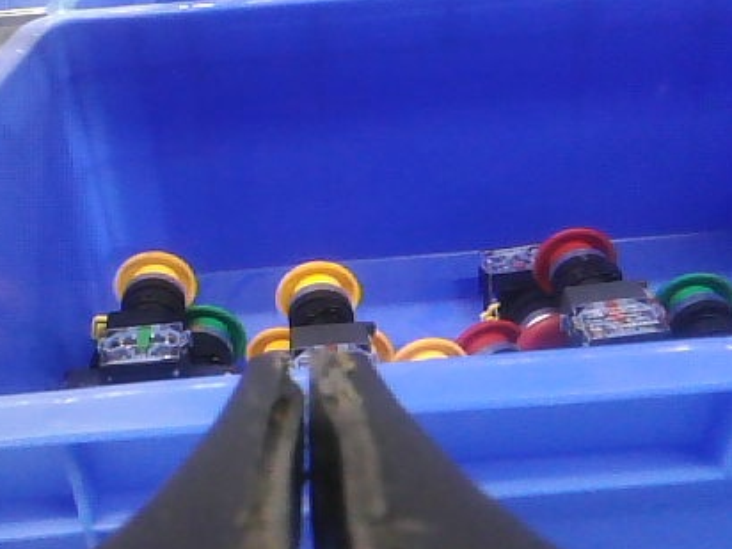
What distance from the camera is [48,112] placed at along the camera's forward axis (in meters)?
0.409

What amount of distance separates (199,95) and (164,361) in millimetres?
166

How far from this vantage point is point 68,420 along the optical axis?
0.547 feet

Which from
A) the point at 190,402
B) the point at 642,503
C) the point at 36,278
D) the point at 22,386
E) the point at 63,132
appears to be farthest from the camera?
the point at 63,132

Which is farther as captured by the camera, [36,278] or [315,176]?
[315,176]

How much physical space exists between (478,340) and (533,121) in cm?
13.9

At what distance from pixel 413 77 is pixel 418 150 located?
0.043 metres

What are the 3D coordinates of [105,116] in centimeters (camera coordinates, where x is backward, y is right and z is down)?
(-45.5, -14.0, -8.5)

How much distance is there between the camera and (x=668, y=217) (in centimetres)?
52.2

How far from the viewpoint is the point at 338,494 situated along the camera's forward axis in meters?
0.101

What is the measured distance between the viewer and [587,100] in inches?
18.78

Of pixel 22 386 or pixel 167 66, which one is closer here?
pixel 22 386

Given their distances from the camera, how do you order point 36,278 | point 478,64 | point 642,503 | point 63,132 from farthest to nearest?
point 478,64 → point 63,132 → point 36,278 → point 642,503

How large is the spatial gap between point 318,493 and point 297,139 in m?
0.368

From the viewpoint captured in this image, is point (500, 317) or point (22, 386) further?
point (500, 317)

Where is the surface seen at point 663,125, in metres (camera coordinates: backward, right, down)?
(-0.489, 0.163, -0.082)

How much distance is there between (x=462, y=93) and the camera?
467 millimetres

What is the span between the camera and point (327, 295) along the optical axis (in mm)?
388

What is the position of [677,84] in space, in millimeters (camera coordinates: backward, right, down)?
(-477, 166, -102)

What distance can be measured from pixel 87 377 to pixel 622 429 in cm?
26.7

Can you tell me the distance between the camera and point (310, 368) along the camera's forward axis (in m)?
0.127

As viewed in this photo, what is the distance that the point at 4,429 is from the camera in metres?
0.165

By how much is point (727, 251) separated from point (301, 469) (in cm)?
44.9
